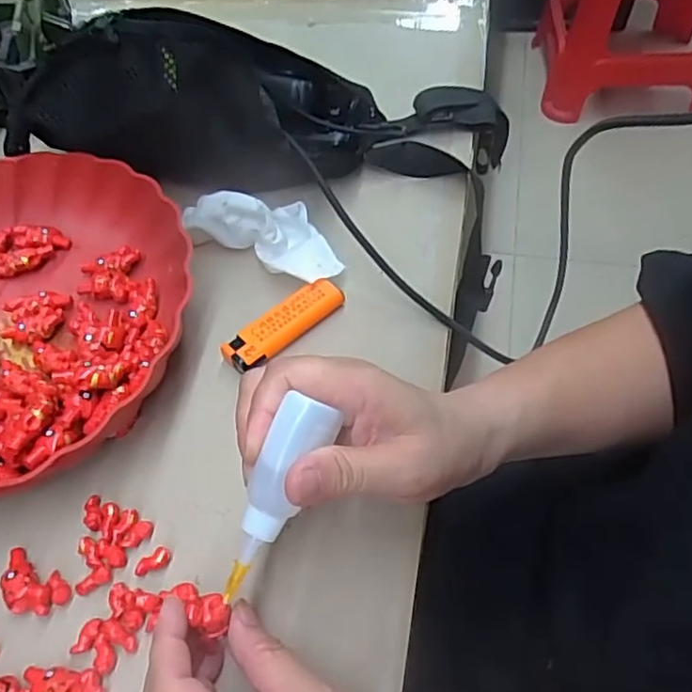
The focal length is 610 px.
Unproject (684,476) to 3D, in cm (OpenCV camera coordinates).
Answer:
(13.8, 5.4, 26.2)

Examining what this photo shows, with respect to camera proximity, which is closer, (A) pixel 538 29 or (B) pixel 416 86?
(B) pixel 416 86

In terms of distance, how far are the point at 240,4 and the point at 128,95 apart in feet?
1.005

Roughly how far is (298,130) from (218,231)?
9.5cm

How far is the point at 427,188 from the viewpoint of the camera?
1.470 ft

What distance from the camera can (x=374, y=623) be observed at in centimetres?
28.7

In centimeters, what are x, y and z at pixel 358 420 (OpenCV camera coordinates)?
(0.4, 3.2, 26.1)

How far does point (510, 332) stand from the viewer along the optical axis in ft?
4.359

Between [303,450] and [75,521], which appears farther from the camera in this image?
[75,521]

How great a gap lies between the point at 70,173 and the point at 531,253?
1102 mm

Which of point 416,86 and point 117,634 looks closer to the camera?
point 117,634

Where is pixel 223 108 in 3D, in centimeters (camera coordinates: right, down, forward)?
(-7.8, -14.9, 38.1)

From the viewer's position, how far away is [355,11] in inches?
23.28

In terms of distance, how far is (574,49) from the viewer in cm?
149.1

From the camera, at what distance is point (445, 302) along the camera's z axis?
1.260 feet

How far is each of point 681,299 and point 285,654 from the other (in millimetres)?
280

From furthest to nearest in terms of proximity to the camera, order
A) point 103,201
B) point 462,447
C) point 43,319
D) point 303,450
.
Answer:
point 103,201 → point 43,319 → point 462,447 → point 303,450

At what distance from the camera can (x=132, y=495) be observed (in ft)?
1.051

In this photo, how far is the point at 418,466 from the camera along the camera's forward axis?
0.843 feet

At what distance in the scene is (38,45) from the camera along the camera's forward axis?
1.618 ft

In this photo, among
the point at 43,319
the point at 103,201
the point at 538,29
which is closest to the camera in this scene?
the point at 43,319

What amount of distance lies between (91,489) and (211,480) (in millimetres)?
66

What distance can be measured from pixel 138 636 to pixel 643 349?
0.985 feet
